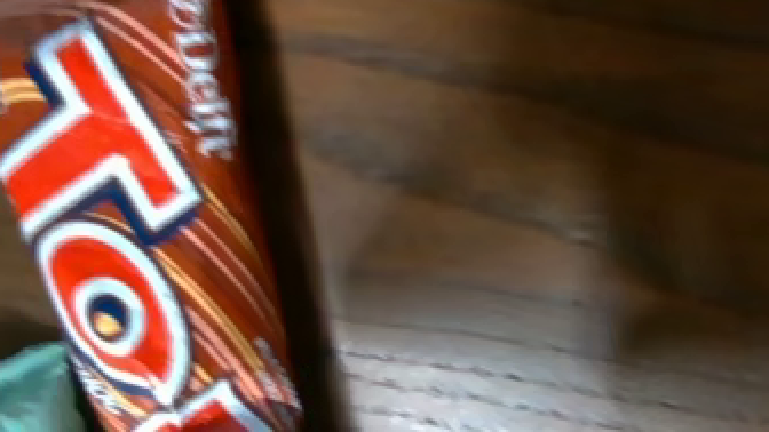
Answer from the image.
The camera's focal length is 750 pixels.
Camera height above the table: 4.6 inches
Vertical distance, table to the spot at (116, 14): 0.7 inches
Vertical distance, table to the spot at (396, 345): 0.0 inches
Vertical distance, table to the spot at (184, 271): 0.9 inches
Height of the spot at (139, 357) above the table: 1.0 inches
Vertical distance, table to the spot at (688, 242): 0.0 inches
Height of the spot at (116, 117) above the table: 0.9 inches
